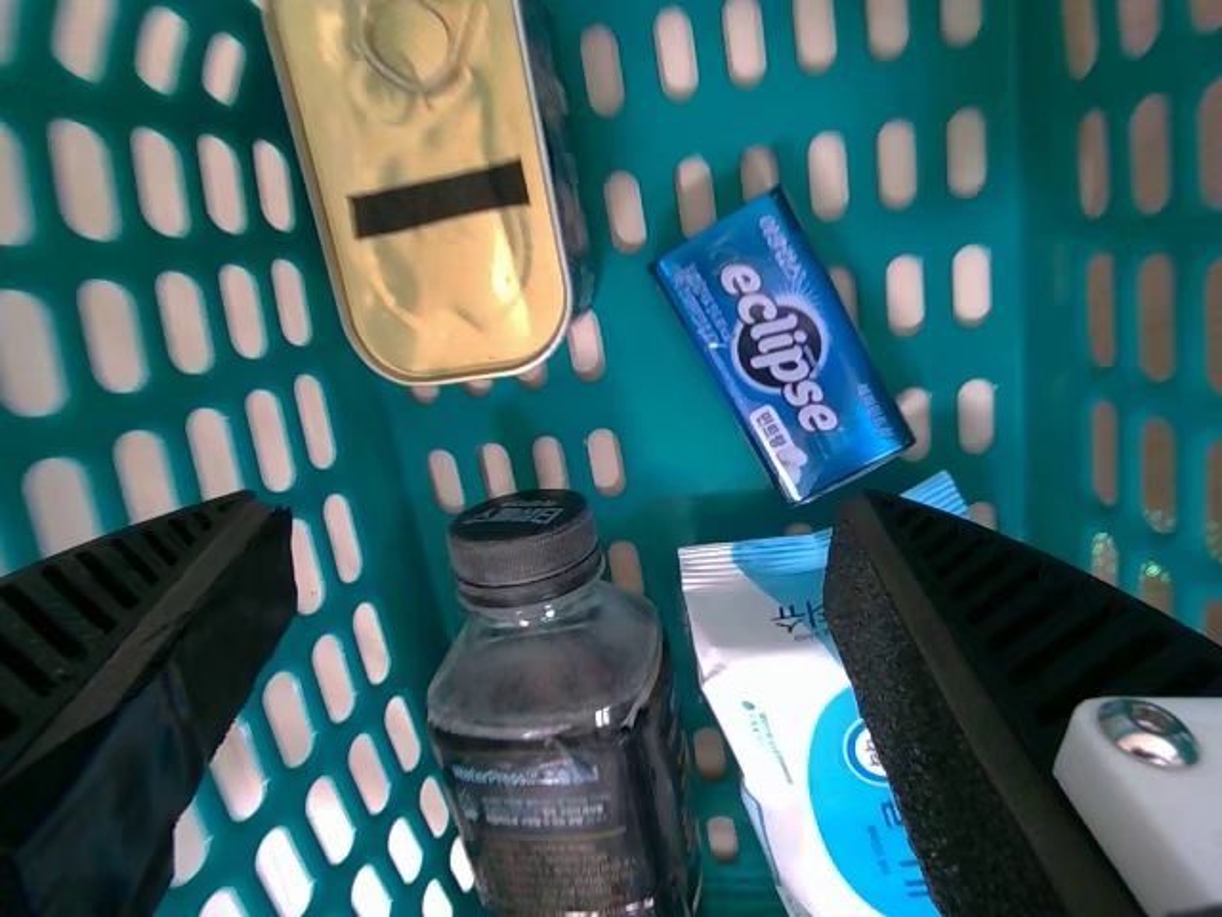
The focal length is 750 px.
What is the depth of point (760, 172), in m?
0.202
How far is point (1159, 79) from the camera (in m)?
0.144
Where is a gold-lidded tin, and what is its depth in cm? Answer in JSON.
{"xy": [426, 104], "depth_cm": 16.0}
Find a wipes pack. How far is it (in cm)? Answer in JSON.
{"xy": [821, 807], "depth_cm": 19.5}
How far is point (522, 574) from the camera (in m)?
0.186
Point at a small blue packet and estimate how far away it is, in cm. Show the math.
Position in the image: (766, 316)
Endpoints: (712, 225), (858, 474)
Span in the image = √((858 - 712)² + (474 - 225)²) = 289 px
True span ≈ 7.5 cm
Distance = focal length × true span / span in the image = 750 × 7.5 / 289 = 19.5 cm
